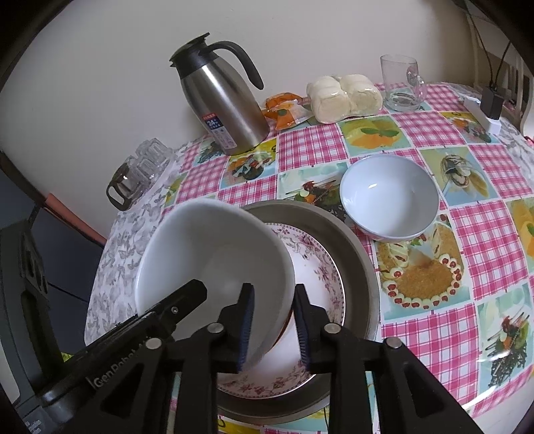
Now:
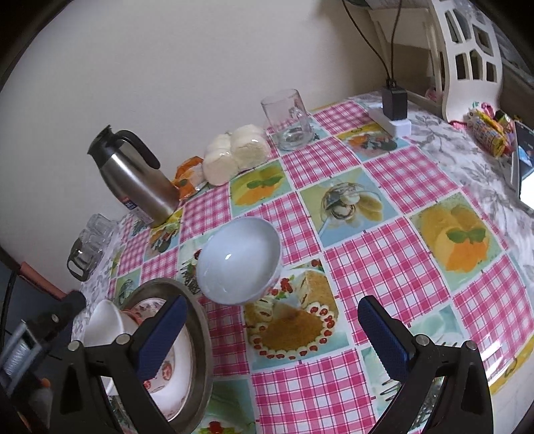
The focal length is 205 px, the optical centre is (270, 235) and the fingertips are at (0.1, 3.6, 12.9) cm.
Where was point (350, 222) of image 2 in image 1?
[467, 191]
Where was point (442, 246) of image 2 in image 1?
[524, 234]
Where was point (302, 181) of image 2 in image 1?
[420, 142]
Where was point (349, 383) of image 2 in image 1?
[467, 336]
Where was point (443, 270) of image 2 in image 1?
[525, 253]
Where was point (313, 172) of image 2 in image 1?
[429, 137]
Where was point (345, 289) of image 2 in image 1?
[468, 248]
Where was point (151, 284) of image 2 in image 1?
[264, 206]
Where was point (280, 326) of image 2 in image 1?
[416, 273]
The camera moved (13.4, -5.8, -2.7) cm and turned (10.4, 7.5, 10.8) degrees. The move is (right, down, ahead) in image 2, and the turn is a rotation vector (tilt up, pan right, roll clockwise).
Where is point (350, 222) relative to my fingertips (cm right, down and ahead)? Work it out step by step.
Same point in image 1: (467, 191)
Lens distortion: too large to triangulate
Estimated depth ≈ 26.0 cm
Right of the camera ≈ 10.7 cm
Down from the camera ≈ -1.7 cm
Offset = (right, down, depth) - fingertips = (10.7, -1.7, 26.0) - (0.1, 3.6, 12.9) = (10.6, -5.3, 13.1) cm
Between the fingers? no
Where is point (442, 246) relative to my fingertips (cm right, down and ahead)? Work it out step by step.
Same point in image 1: (524, 234)
Lens distortion: too large to triangulate
Estimated depth ≈ 18.6 cm
Right of the camera ≈ 21.1 cm
Down from the camera ≈ 1.3 cm
Offset = (right, down, depth) - fingertips = (21.1, 1.3, 18.6) - (0.1, 3.6, 12.9) = (21.0, -2.3, 5.7) cm
Between the fingers? no
